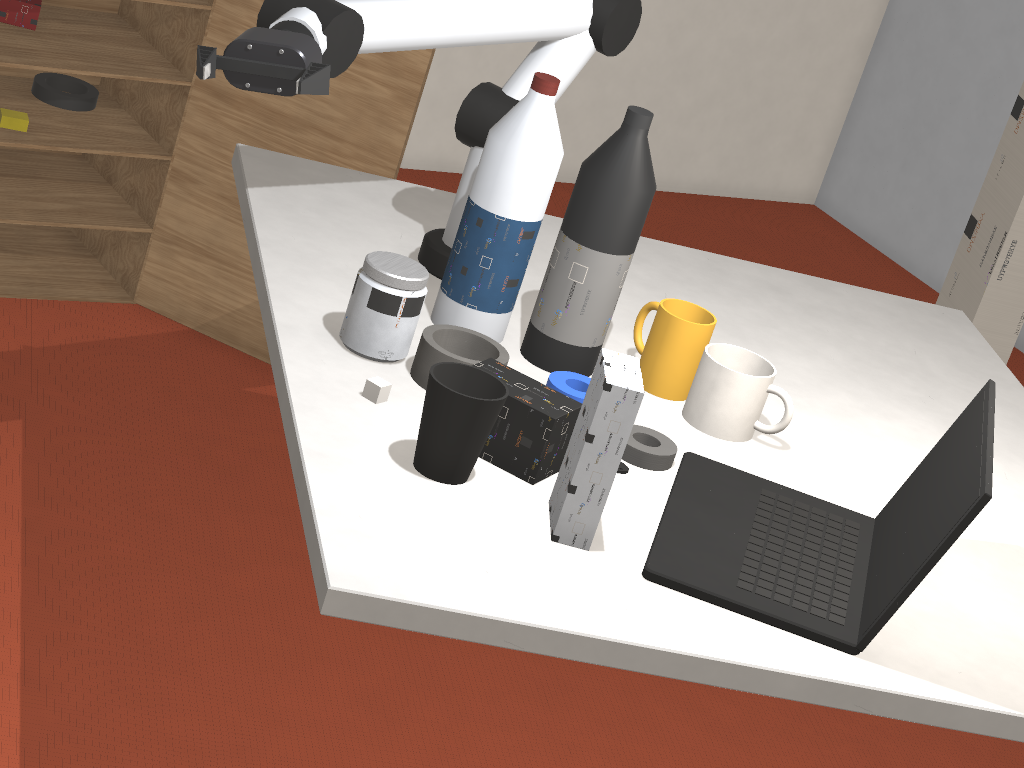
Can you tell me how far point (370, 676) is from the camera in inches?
137.67

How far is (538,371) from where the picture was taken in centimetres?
291.6

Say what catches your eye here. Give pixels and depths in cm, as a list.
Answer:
- cup (456, 420): 253.1 cm

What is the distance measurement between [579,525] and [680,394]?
1.575 ft

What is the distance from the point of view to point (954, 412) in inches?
126.42

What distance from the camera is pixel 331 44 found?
277.7 cm

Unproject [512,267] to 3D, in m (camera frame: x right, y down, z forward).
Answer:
(0.001, -0.131, 2.906)

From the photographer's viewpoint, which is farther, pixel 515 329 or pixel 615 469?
pixel 515 329

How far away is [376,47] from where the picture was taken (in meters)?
2.851

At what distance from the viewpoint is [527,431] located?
8.584 feet

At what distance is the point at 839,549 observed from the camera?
2.684m

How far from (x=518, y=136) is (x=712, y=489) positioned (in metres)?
0.453

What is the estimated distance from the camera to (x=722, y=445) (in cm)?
288.1

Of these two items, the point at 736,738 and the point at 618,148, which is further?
the point at 736,738

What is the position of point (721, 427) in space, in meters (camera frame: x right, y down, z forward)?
(0.235, 0.049, 2.890)

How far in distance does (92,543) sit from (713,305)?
3.118 feet

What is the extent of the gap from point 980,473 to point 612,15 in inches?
33.42
